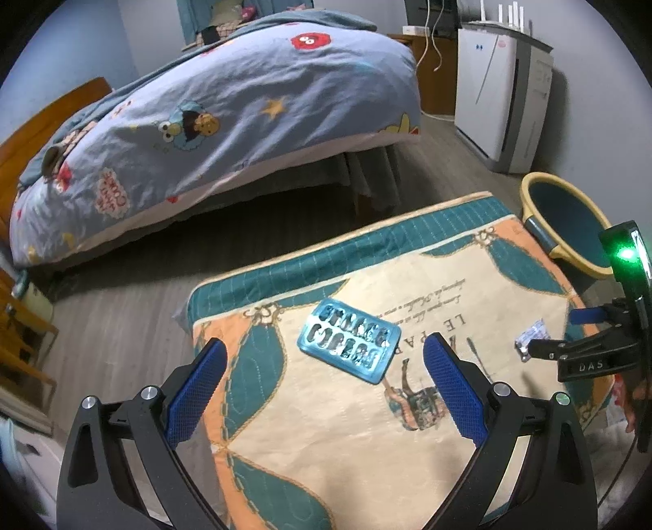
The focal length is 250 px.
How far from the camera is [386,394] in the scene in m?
0.222

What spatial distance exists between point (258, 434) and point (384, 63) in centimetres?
56.8

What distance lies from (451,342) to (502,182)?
0.840 metres

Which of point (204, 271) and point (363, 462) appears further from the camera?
point (204, 271)

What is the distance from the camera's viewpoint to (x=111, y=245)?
0.662 m

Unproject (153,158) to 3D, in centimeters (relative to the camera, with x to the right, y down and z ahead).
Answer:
(-41.1, -26.4, 44.8)

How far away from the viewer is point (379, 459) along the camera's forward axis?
18.2 cm

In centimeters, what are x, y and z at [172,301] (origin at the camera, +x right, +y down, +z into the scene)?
(-43.8, 9.1, 61.6)

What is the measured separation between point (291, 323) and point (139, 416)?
233 millimetres

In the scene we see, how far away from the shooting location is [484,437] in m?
0.051

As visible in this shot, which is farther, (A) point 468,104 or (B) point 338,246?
(A) point 468,104

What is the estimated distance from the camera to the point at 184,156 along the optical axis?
45.3 cm

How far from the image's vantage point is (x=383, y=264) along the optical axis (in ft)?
1.026

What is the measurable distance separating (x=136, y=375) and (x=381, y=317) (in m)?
0.656

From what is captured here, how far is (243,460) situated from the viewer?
0.189 m

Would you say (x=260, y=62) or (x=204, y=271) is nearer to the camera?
(x=260, y=62)

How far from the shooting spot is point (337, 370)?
243mm
